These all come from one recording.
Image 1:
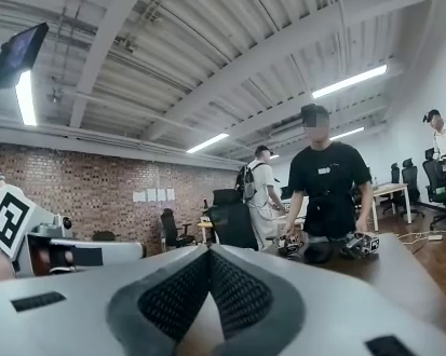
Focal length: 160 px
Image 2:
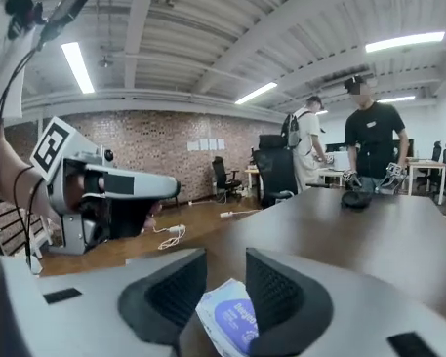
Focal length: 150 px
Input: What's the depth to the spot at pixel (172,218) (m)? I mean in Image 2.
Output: roughly 2.88 metres
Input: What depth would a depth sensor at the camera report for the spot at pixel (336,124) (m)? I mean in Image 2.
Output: roughly 4.26 metres
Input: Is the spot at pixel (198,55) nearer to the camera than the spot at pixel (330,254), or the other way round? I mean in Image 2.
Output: the spot at pixel (330,254)
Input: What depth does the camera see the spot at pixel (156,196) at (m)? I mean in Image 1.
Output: roughly 3.80 metres
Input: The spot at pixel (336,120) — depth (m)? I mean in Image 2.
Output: roughly 4.21 metres
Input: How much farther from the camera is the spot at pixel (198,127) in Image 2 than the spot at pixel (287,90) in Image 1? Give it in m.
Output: 1.02 metres
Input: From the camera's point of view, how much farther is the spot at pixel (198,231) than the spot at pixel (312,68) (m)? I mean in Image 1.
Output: roughly 2.45 metres
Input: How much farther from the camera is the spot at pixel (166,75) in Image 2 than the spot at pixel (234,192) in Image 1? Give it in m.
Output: 0.90 metres
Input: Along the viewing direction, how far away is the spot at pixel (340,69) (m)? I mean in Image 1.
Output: roughly 2.17 metres
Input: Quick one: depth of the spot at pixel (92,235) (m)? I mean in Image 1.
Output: roughly 2.50 metres
